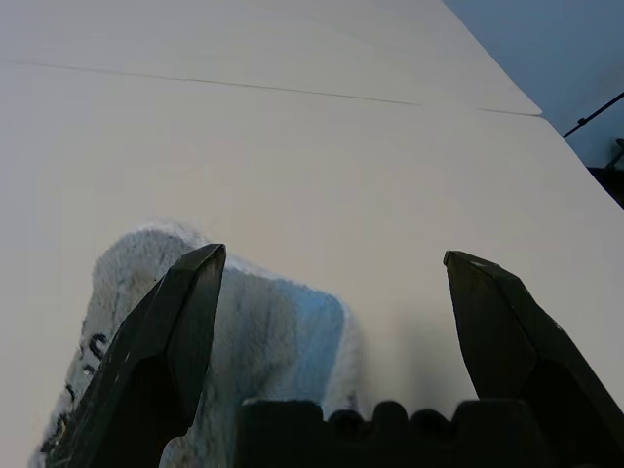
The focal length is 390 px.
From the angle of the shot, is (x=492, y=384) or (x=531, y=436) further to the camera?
(x=492, y=384)

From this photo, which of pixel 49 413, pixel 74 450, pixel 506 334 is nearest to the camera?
pixel 74 450

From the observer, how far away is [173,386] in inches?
3.11

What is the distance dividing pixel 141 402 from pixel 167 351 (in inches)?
0.40

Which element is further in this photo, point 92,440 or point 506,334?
point 506,334

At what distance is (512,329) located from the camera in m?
0.086

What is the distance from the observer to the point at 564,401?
0.074m

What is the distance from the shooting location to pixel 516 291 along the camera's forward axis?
0.304 ft

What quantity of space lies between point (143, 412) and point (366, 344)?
0.438ft

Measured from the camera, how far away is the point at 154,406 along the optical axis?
78mm

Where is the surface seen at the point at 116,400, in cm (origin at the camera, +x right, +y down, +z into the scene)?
(-3.2, 2.8, 6.4)

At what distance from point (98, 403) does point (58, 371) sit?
124mm

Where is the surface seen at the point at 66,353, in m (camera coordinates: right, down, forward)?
(-0.106, 0.053, 0.167)

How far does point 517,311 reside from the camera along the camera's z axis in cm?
8.7

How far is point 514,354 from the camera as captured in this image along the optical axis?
0.085m

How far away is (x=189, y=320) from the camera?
0.297 ft

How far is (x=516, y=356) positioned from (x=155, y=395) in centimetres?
7.8

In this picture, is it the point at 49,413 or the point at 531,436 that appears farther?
the point at 49,413

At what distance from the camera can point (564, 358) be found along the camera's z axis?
76 millimetres

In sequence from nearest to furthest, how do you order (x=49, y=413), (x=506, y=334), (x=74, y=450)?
(x=74, y=450) < (x=506, y=334) < (x=49, y=413)

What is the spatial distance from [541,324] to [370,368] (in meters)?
0.110

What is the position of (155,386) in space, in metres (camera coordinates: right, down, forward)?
(-0.031, 0.031, 0.077)

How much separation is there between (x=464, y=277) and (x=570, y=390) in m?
0.042
